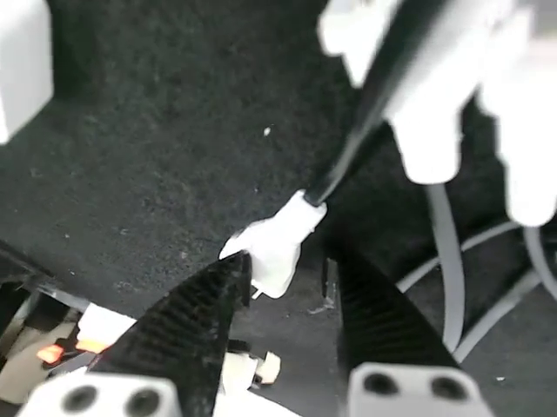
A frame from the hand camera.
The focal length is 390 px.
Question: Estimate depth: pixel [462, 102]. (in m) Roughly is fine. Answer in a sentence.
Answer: Along the camera's viewing axis, pixel [462, 102] is 0.07 meters out.

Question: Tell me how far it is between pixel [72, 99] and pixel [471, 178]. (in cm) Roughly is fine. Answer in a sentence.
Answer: The direct distance between pixel [72, 99] and pixel [471, 178] works out to 10 centimeters.

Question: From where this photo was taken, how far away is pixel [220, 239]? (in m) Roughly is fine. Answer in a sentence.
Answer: From where the picture was taken, pixel [220, 239] is about 0.14 meters away.

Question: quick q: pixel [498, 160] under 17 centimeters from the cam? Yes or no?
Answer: yes

